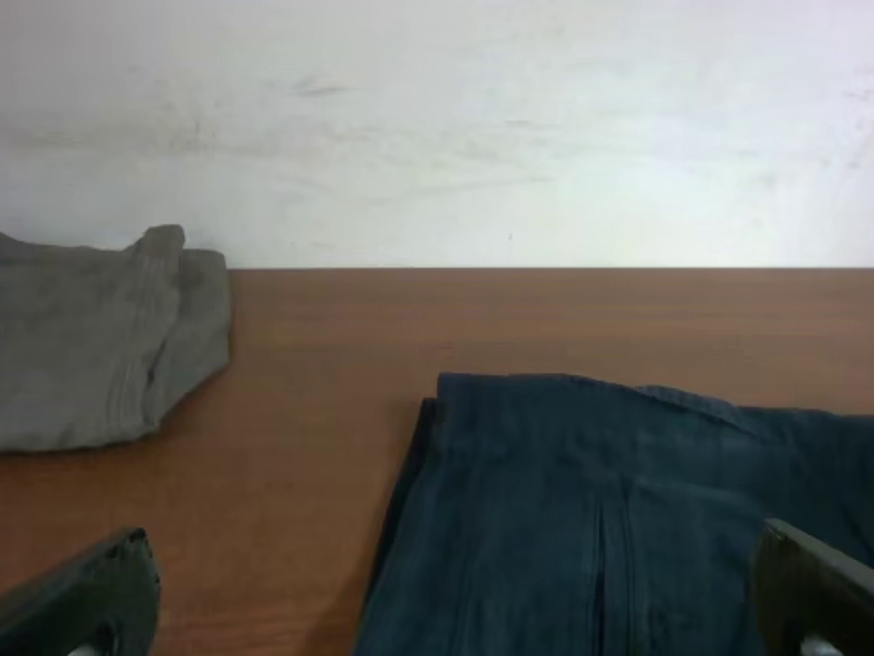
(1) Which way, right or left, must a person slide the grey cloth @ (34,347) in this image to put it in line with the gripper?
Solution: right
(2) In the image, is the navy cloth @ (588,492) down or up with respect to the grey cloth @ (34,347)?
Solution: down
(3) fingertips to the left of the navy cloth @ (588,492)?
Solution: yes
